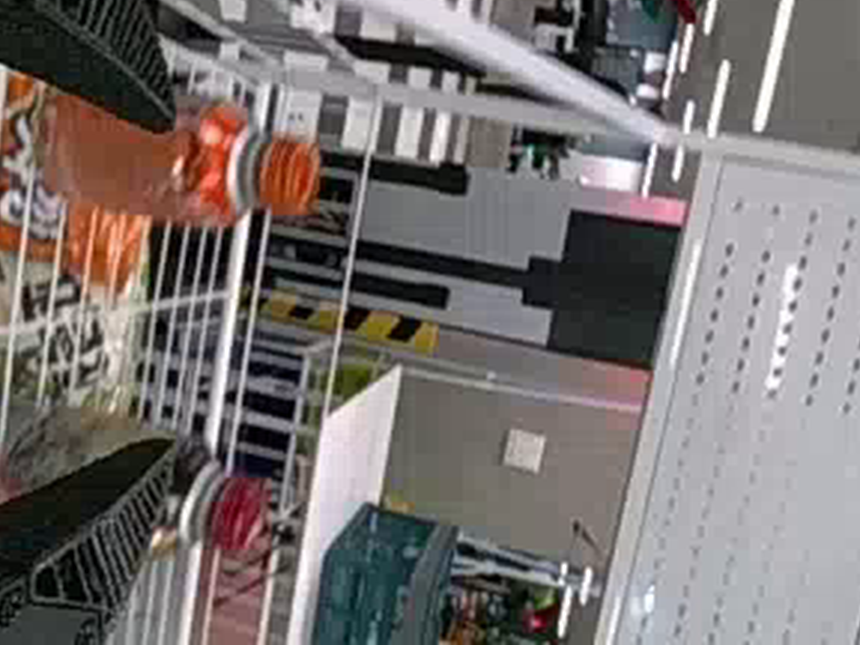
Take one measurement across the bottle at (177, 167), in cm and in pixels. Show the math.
Physical size ≈ 4.5 cm
Edge pixels: (173, 218), (181, 120)
Size in pixels = √((181 - 173)² + (218 - 120)²) = 98 px
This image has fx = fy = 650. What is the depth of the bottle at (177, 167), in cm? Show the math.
Depth = focal length · physical size / size in pixels = 650 · 4.5 / 98 = 29.8 cm
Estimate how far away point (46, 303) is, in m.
0.509
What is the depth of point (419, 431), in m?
2.253
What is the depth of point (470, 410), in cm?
220.5
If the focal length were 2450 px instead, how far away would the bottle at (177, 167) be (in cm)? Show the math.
Depth = focal length · physical size / size in pixels = 2450 · 4.5 / 98 = 112.5 cm
